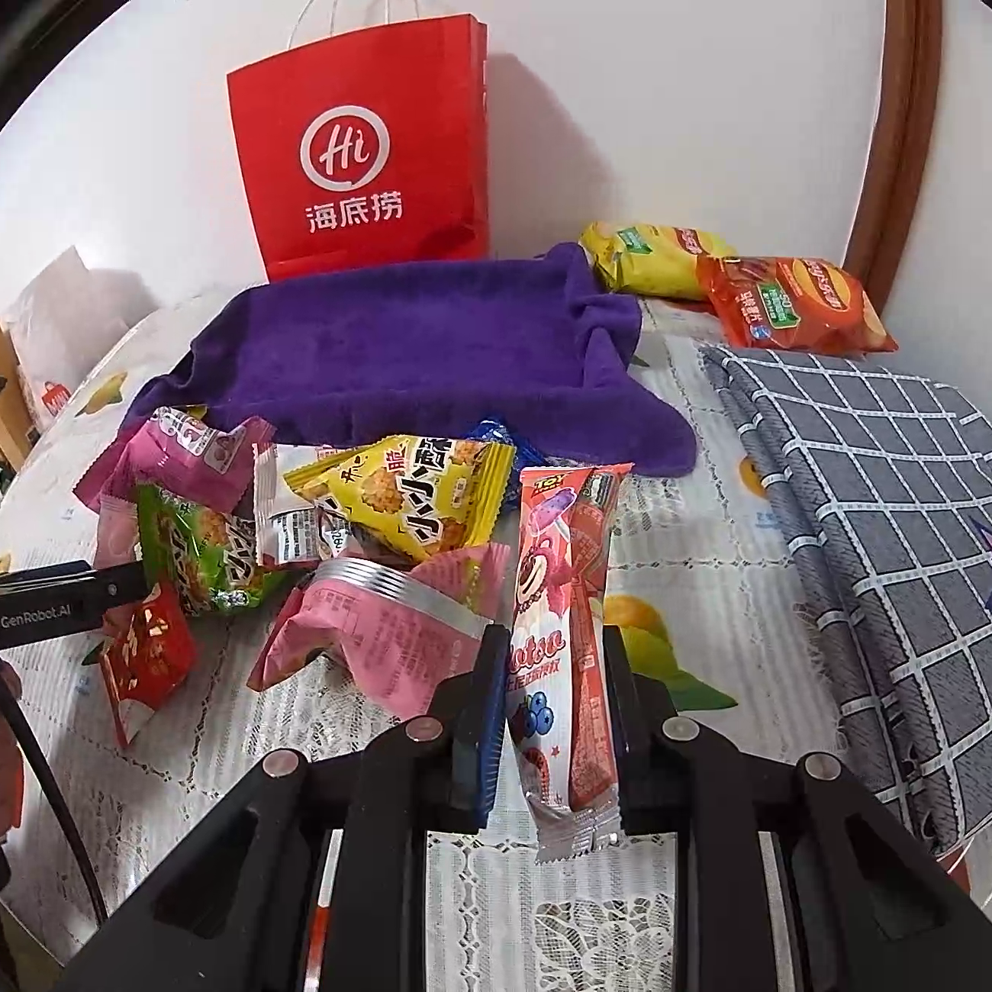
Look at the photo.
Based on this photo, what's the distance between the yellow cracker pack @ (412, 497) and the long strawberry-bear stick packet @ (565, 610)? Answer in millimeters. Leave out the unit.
93
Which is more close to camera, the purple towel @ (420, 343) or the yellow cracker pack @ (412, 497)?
yellow cracker pack
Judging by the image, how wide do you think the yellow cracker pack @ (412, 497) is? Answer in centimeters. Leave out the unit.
4.6
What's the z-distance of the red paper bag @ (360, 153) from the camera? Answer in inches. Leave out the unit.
11.2
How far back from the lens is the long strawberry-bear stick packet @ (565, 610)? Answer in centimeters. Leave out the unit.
10.4
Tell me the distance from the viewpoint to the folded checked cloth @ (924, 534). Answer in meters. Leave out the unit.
0.195
